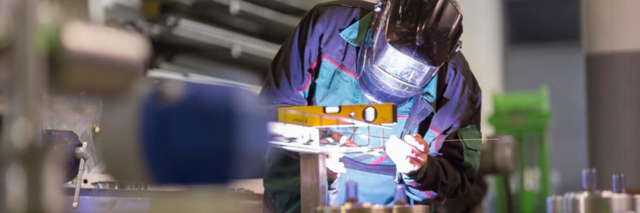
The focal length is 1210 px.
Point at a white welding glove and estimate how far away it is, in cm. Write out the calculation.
Pixel: (406, 153)
Edge pixels: (386, 142), (424, 162)
Span in the image = sqrt((424 - 386)^2 + (162 - 142)^2) = 43 px
Physical span ≈ 12.7 cm
Distance = focal length * physical span / span in the image = 1210 * 12.7 / 43 = 357.4 cm
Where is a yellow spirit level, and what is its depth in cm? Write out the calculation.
Pixel: (339, 115)
Edge pixels: (278, 116), (396, 115)
Span in the image = sqrt((396 - 278)^2 + (116 - 115)^2) = 118 px
Physical span ≈ 32.9 cm
Distance = focal length * physical span / span in the image = 1210 * 32.9 / 118 = 337.4 cm
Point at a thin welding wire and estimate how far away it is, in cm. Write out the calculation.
Pixel: (438, 140)
Edge pixels: (335, 131), (496, 140)
Span in the image = sqrt((496 - 335)^2 + (140 - 131)^2) = 161 px
Physical span ≈ 52.5 cm
Distance = focal length * physical span / span in the image = 1210 * 52.5 / 161 = 394.6 cm
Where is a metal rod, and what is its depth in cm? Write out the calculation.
Pixel: (78, 183)
Edge pixels: (74, 207), (82, 158)
Span in the image = sqrt((82 - 74)^2 + (207 - 158)^2) = 50 px
Physical span ≈ 14.3 cm
Distance = focal length * physical span / span in the image = 1210 * 14.3 / 50 = 346.1 cm
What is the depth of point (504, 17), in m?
4.766
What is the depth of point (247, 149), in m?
2.372
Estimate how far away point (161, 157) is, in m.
2.333
